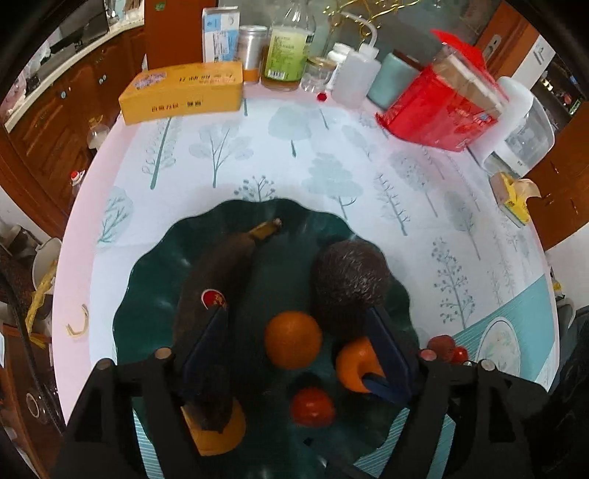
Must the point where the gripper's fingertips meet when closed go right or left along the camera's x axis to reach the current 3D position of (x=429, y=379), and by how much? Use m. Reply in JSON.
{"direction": "right", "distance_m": 0.049}

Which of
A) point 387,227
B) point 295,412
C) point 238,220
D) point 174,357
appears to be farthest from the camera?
point 387,227

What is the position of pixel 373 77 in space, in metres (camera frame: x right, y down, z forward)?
(0.141, -0.303, 0.294)

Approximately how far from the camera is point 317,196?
0.771 ft

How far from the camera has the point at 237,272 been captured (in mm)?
152

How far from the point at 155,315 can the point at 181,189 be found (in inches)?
4.99

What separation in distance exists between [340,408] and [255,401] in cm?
6.9

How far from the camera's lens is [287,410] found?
0.465 feet

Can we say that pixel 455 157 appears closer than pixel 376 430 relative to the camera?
No

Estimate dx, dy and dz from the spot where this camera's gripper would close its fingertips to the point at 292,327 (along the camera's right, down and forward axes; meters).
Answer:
(-0.001, 0.013, 0.004)

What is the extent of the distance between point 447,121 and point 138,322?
495mm

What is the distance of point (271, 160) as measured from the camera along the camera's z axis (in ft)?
0.80

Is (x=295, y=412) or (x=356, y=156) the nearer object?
(x=295, y=412)

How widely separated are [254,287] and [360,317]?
0.08 meters

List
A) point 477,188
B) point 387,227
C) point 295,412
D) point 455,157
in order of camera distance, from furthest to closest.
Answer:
point 455,157 → point 477,188 → point 387,227 → point 295,412

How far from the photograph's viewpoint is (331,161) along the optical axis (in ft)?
0.87

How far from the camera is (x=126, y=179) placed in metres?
0.19

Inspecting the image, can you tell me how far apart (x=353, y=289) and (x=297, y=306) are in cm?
5.5

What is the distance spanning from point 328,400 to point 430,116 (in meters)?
0.41

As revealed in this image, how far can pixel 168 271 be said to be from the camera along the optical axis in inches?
5.99

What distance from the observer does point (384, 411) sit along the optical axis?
0.14m

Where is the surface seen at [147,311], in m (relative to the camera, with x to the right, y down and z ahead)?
(-0.107, 0.045, 0.136)

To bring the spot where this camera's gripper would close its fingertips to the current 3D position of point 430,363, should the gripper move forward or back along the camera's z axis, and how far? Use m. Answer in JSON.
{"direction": "back", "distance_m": 0.063}

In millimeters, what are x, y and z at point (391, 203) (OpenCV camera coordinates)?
(122, -57, 259)

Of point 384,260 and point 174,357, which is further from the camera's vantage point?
point 384,260

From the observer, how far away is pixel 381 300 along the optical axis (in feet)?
0.47

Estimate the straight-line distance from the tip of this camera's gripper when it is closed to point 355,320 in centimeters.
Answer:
4.4
